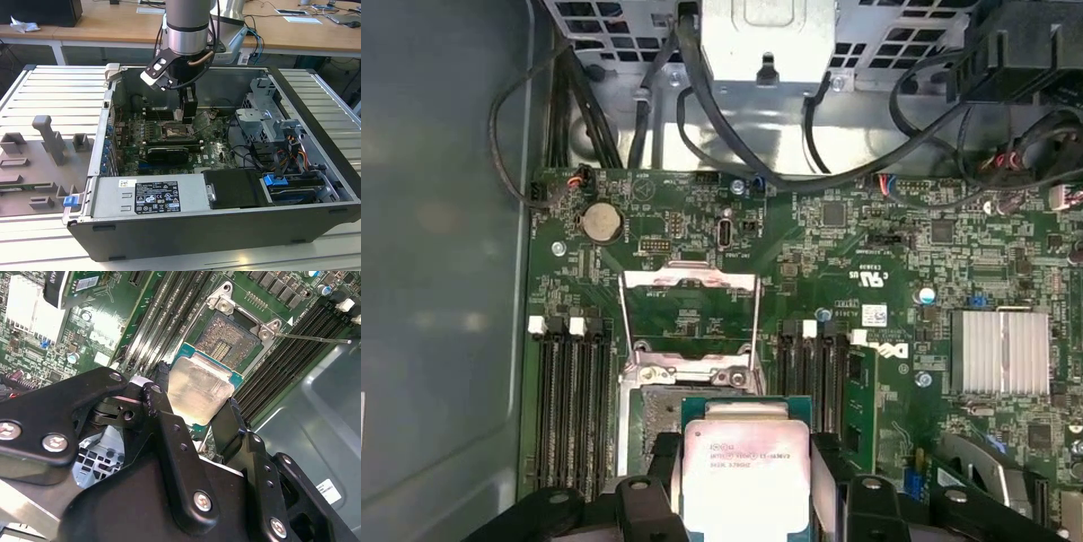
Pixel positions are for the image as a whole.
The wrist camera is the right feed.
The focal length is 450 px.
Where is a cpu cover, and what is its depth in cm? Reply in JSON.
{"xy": [690, 275], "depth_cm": 23.8}
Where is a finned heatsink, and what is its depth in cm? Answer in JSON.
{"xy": [1000, 350], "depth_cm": 22.1}
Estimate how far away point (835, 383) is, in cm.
23.0
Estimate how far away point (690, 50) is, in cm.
17.0
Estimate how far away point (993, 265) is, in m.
0.236
